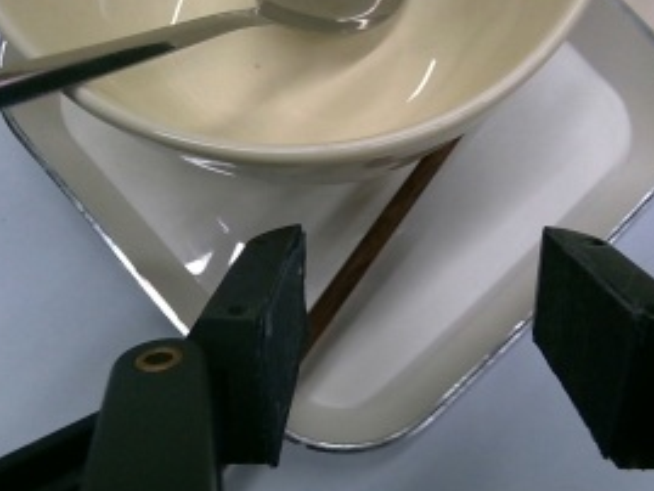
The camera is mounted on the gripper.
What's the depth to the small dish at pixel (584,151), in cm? Around 15.5 cm.
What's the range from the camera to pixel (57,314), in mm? Around 151 mm.
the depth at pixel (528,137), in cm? Around 15.6 cm.
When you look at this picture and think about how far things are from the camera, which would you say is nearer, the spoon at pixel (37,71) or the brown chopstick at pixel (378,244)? The spoon.
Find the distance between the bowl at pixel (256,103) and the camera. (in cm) Around 14.9 cm.
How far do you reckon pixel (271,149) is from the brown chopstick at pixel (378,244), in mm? Around 69 mm.
